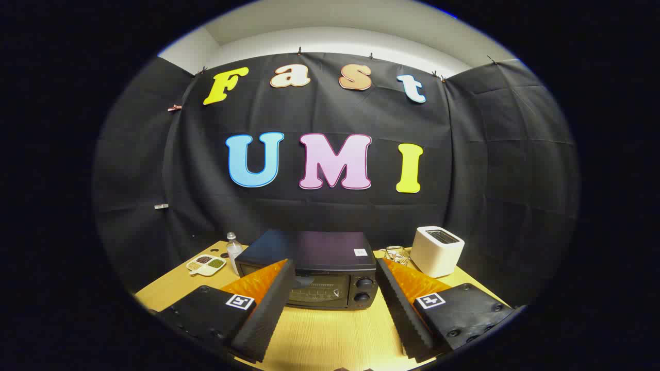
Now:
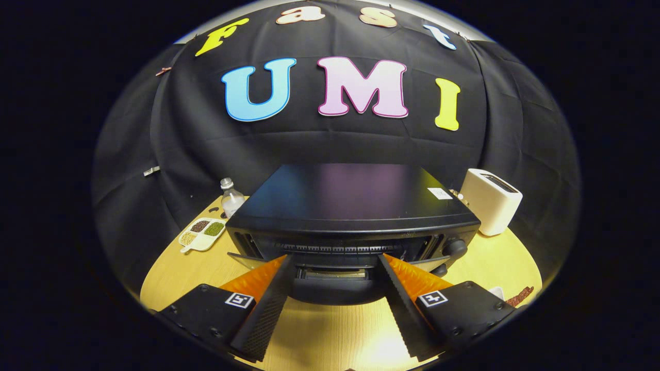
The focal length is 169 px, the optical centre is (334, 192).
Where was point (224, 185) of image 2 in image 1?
[229, 237]
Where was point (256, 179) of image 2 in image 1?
[251, 233]
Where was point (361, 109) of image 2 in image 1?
[332, 183]
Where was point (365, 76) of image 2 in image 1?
[336, 153]
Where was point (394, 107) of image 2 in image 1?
[359, 180]
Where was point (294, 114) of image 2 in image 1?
[281, 185]
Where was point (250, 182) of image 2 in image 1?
[246, 235]
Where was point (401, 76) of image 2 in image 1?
[366, 149]
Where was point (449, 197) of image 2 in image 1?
[366, 254]
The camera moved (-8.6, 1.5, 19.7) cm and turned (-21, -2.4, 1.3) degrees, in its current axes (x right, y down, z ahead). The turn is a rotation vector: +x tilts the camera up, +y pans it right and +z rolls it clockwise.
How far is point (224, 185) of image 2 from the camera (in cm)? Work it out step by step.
In image 1: (229, 237)
Lens distortion: too large to triangulate
Estimated depth ≈ 30.8 cm
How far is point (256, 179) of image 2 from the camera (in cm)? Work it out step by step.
In image 1: (251, 233)
Lens distortion: too large to triangulate
Estimated depth ≈ 67.9 cm
